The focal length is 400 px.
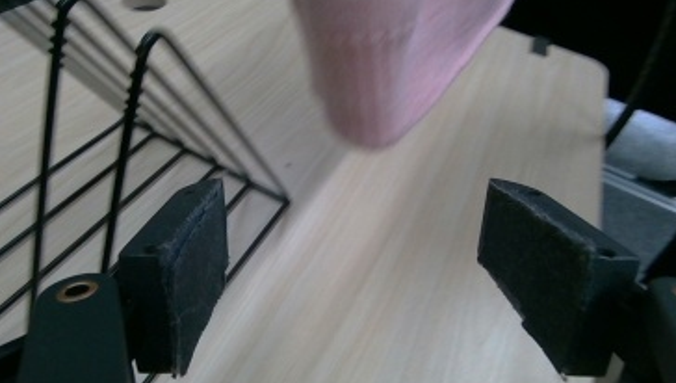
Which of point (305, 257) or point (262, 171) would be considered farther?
point (262, 171)

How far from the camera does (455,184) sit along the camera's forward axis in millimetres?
345

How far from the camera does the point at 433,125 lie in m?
0.39

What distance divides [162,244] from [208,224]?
18mm

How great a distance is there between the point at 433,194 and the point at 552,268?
10.17 inches

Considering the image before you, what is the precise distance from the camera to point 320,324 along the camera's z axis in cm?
25.1

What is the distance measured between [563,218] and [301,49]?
0.40 metres

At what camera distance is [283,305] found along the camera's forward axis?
0.25m

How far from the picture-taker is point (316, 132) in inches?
14.09

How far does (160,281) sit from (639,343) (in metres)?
0.08

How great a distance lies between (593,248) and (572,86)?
0.49m

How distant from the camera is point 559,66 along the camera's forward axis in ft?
1.66

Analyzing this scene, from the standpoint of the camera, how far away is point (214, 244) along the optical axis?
0.09m

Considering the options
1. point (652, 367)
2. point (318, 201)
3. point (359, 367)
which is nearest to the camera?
point (652, 367)

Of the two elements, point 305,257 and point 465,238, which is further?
point 465,238

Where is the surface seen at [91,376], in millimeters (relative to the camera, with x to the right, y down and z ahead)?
(-30, 23, 48)

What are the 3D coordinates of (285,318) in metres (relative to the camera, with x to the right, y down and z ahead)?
(-0.033, 0.078, 0.249)

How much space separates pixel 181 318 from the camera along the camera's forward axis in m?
0.07

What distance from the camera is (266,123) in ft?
1.17

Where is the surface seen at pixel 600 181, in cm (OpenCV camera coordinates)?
(24.1, -1.0, 37.9)

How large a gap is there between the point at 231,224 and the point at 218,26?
10.60 inches

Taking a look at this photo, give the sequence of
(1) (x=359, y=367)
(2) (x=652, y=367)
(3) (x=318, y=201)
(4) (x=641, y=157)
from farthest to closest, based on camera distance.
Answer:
(4) (x=641, y=157) → (3) (x=318, y=201) → (1) (x=359, y=367) → (2) (x=652, y=367)

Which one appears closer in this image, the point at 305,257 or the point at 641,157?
the point at 305,257
